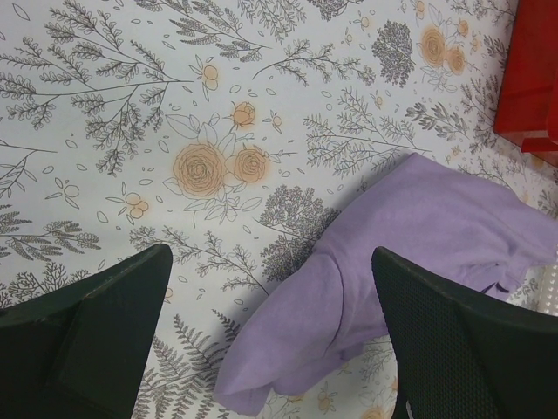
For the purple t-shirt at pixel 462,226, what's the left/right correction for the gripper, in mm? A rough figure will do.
right: 190 millimetres
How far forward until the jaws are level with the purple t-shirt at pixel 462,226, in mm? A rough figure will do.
125 millimetres
